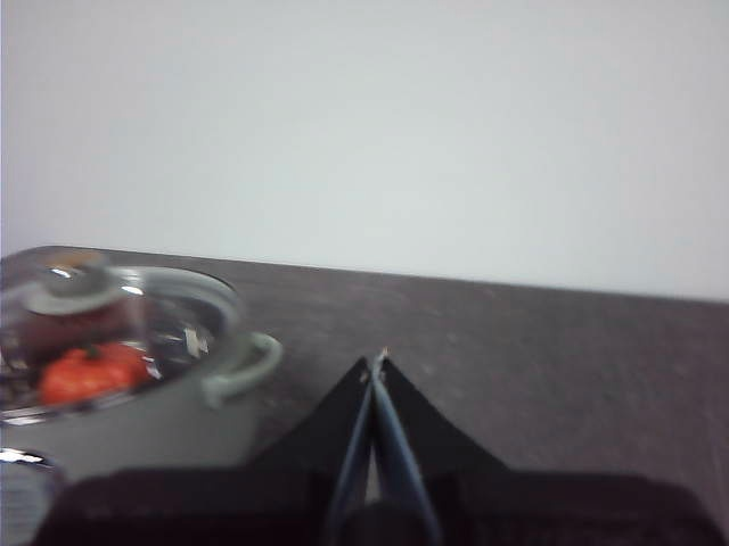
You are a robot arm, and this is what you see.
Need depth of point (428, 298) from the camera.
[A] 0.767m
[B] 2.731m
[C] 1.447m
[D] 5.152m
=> [A] 0.767m
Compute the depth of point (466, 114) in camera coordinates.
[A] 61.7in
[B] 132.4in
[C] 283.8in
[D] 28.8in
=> [D] 28.8in
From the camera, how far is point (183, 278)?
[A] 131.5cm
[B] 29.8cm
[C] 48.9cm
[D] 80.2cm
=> [C] 48.9cm
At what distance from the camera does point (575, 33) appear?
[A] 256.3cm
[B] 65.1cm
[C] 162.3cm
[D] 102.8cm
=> [B] 65.1cm
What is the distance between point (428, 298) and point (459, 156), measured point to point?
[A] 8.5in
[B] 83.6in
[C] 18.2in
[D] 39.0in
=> [A] 8.5in
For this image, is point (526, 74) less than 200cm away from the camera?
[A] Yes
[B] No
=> [A] Yes
